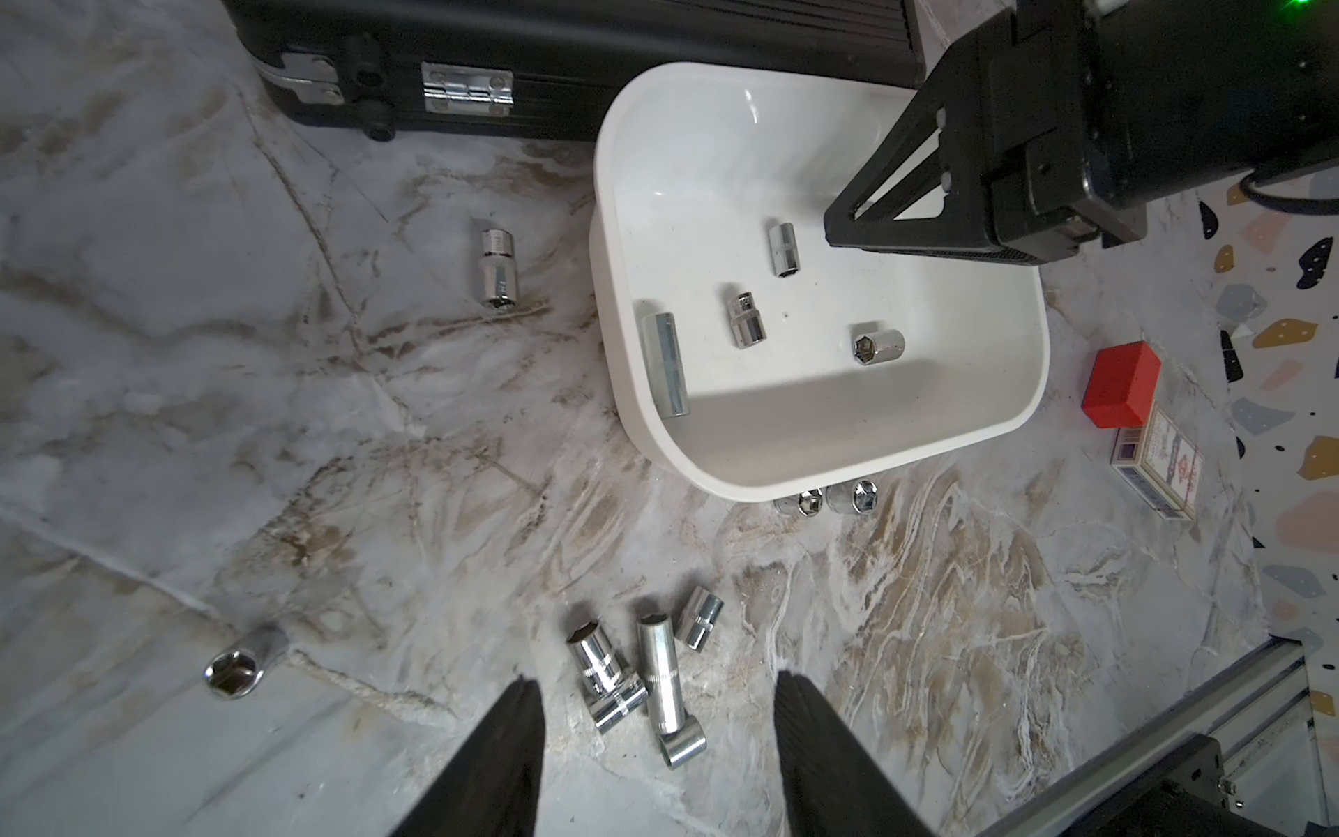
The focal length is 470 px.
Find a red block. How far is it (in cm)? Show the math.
Position in the image: (1119, 383)
Opposite edges: (1111, 428), (1132, 343)
Size in the image = sqrt((1132 - 1111)^2 + (428 - 343)^2) = 88 px
True size: about 6.5 cm
Depth = focal length * true size / size in the image = 470 * 6.5 / 88 = 34.7 cm
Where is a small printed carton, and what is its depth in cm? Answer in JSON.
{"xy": [1160, 464], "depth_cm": 37.9}
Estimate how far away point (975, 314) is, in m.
0.286
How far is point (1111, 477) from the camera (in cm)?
38.5
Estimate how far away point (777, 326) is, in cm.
26.8
